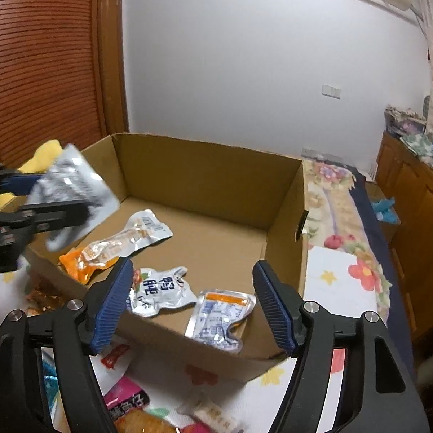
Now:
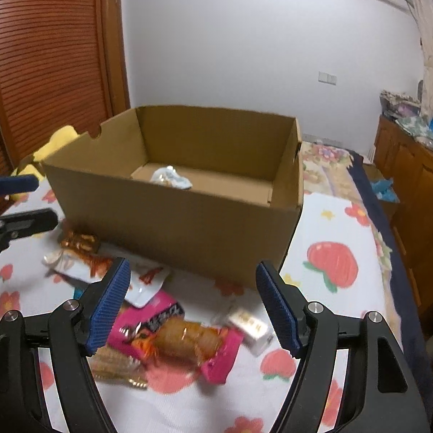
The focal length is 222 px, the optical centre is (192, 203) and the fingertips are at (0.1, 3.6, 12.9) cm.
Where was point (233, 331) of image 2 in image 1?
[198, 428]
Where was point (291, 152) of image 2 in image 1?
[294, 202]
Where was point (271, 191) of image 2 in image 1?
[265, 244]
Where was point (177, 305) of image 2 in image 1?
[142, 393]
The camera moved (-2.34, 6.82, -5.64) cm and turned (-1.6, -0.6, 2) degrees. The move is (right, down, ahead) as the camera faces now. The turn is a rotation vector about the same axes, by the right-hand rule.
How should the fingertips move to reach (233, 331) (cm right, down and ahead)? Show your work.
Match in image 1: (198, 428)
Lens distortion: too large to triangulate
Estimated depth: about 17.5 cm
Right of the camera: about 3.7 cm
Down from the camera: about 11.6 cm
Offset = (right, down, depth) - fingertips = (3.7, 11.6, 17.5) - (0.1, 3.6, 12.9) = (3.6, 8.0, 4.6) cm
Would closing now pinch that exact spot? no
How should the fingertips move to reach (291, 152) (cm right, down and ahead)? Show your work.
Match in image 1: (294, 202)
Lens distortion: too large to triangulate
Estimated depth: about 26.8 cm
Right of the camera: about 13.0 cm
Down from the camera: about -6.7 cm
Offset = (right, down, depth) - fingertips = (13.0, -6.7, 26.8) - (0.1, 3.6, 12.9) = (12.9, -10.3, 13.9) cm
Would closing now pinch that exact spot? no
